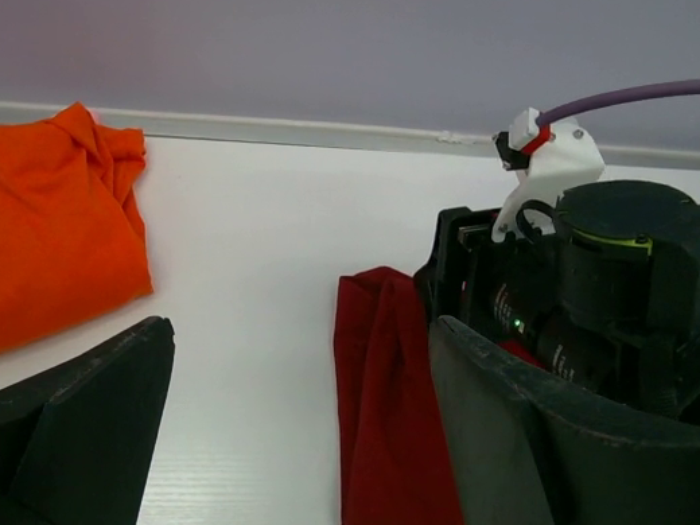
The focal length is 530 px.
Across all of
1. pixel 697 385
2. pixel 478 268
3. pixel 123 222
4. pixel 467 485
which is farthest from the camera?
pixel 123 222

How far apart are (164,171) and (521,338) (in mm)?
387

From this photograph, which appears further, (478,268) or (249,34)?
(249,34)

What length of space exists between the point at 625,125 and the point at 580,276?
49.5 cm

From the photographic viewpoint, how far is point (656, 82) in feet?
1.959

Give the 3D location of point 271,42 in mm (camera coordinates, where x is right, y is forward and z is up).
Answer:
(-77, 511, 215)

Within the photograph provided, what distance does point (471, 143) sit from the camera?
63.7 cm

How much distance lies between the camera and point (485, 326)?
348 millimetres

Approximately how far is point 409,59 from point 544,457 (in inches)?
20.60

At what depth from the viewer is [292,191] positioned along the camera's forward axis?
54.4cm

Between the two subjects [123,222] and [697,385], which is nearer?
[697,385]

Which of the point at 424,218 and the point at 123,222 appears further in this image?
the point at 424,218

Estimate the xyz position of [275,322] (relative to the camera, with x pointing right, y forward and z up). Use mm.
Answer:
(-68, 473, -54)

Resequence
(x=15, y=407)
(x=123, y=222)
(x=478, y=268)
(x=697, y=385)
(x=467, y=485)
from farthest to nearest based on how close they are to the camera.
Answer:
(x=123, y=222) → (x=478, y=268) → (x=697, y=385) → (x=467, y=485) → (x=15, y=407)

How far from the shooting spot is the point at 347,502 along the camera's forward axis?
393mm

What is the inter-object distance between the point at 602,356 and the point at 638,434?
21.0cm

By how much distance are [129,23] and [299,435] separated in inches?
15.93

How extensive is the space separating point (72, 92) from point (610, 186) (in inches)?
20.94

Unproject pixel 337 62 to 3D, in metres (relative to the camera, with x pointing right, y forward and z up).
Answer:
(-0.014, 0.539, 0.204)

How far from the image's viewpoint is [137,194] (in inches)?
20.03

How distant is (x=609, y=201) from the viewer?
24.6 centimetres

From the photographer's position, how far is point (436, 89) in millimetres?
580

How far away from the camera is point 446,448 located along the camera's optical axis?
1.330 feet
